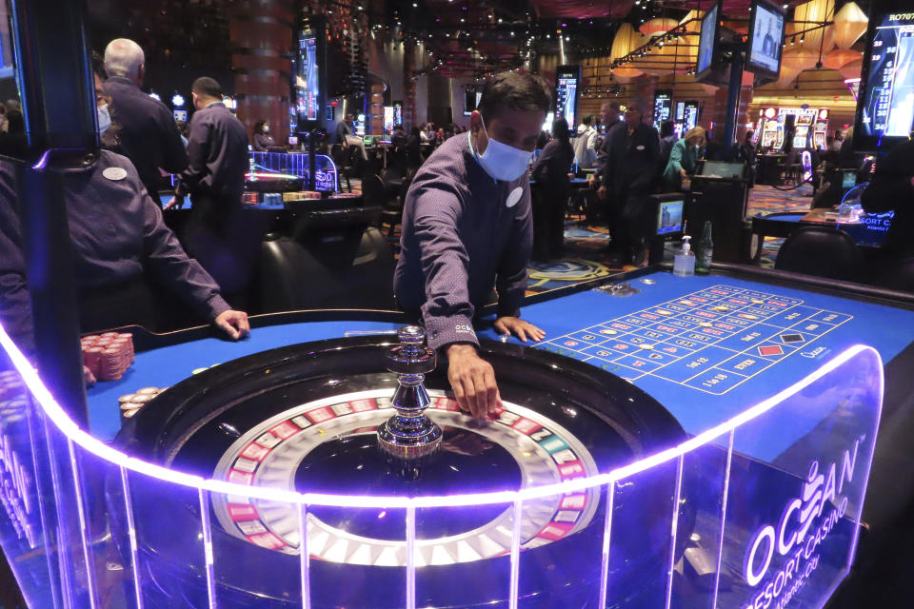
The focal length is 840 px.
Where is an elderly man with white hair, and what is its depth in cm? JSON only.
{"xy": [141, 116], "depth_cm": 378.1}
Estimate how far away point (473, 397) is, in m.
1.709
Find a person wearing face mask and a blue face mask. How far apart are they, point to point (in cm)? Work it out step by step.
Person wearing face mask: pixel (473, 232), depth ≈ 228.1 cm
Blue face mask: pixel (501, 159), depth ≈ 219.7 cm
Difference across the image ≈ 19.8 cm
Depth difference = 228.1 − 219.7 = 8.4 cm
Distance = √(difference across the image² + depth difference²) = √(19.8² + 8.4²) = 21.5 cm
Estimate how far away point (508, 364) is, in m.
1.803
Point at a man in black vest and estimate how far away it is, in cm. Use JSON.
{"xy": [216, 190], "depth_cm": 414.1}
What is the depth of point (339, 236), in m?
3.634
